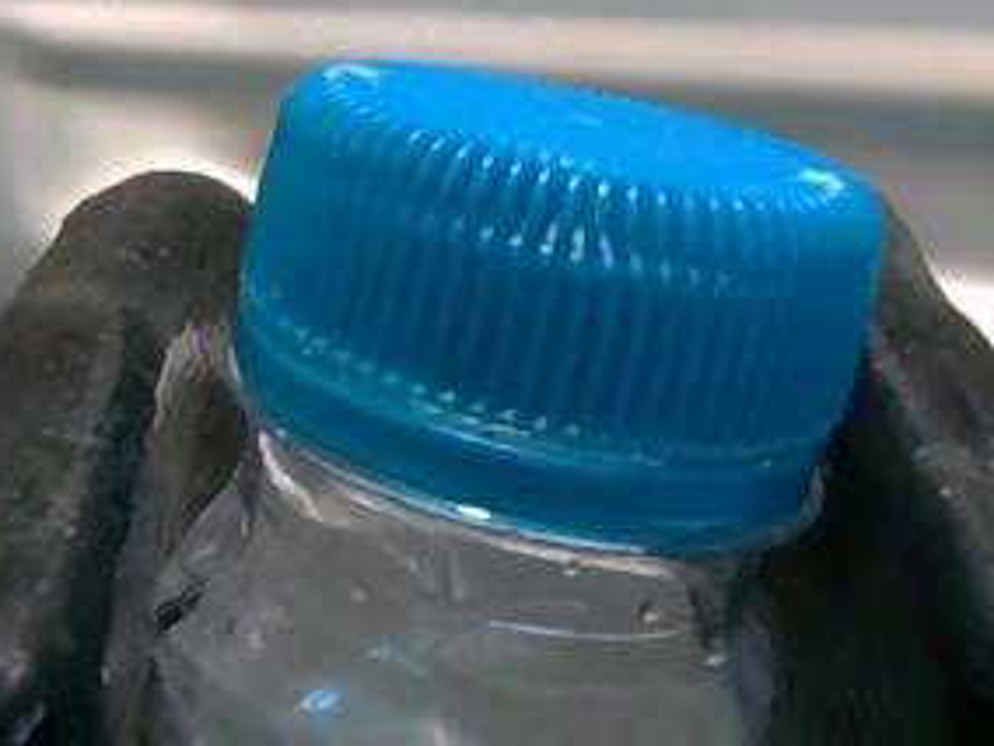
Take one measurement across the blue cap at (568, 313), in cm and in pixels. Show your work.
Real size ≈ 3.0 cm
Opposite edges: (248, 242), (852, 377)
Size in the image = sqrt((852 - 248)^2 + (377 - 242)^2) = 619 px
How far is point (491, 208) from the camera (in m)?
0.063
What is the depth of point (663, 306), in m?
0.062
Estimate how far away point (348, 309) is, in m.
0.066
